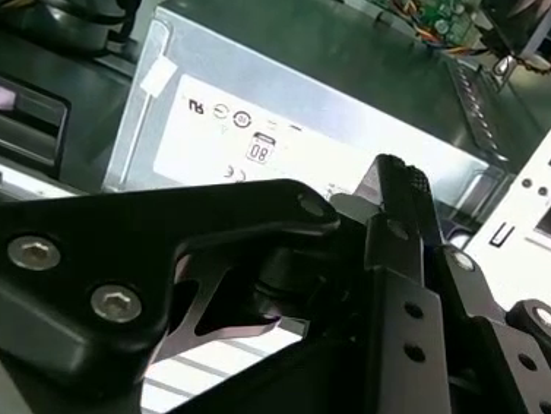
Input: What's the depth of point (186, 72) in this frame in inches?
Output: 8.3 inches
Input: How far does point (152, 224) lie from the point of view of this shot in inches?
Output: 3.7 inches
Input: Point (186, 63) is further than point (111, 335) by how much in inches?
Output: 5.4 inches
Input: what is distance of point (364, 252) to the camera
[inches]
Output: 4.4 inches
